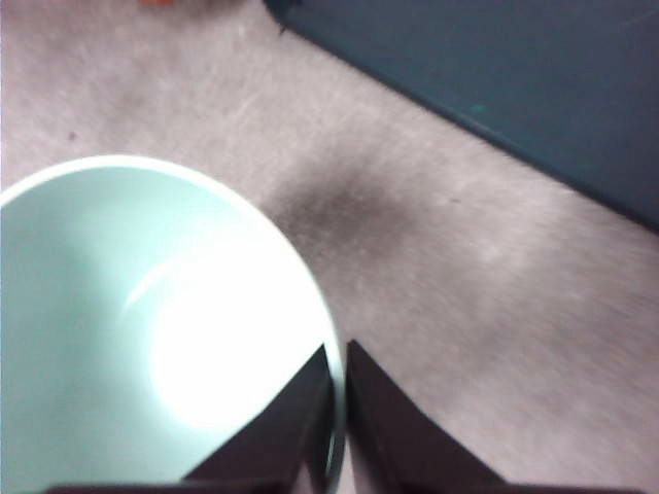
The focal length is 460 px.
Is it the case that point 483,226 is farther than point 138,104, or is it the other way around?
point 138,104

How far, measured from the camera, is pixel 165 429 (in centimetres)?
16.0

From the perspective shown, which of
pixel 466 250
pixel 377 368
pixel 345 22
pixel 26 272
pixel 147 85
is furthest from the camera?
pixel 147 85

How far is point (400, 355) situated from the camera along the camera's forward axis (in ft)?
0.614

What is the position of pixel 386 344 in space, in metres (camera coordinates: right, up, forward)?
(0.020, -0.040, 0.189)

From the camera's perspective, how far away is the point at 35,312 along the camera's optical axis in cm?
14.6

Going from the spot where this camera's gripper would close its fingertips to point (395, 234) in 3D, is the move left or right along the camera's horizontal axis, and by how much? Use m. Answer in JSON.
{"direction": "right", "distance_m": 0.024}

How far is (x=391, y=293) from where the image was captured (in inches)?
7.56

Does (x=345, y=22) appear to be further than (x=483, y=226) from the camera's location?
Yes

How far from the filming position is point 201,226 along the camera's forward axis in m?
0.143

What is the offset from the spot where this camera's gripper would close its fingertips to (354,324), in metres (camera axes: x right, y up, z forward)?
(0.006, -0.003, 0.070)

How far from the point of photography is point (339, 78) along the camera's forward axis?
215 millimetres

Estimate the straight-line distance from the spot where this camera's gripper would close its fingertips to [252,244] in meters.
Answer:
0.045

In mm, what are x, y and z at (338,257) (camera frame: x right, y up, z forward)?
(0, -5, 200)

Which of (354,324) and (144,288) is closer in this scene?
(144,288)

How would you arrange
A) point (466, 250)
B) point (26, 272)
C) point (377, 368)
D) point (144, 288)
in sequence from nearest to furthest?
1. point (377, 368)
2. point (26, 272)
3. point (144, 288)
4. point (466, 250)

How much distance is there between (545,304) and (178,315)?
5.37 inches

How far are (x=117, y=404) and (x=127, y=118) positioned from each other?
0.474 ft

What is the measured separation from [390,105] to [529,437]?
14.6 cm

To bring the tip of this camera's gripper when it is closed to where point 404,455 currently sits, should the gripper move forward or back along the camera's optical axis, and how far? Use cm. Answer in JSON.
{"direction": "back", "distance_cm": 5.1}

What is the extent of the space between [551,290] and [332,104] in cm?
12.3

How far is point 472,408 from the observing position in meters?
0.178

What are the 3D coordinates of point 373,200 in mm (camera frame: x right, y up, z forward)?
(15, 20, 201)

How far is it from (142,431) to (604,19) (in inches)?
9.37

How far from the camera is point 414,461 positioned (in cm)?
7.0

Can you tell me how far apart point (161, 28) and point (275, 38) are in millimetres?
65

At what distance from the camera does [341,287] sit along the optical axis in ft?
0.646
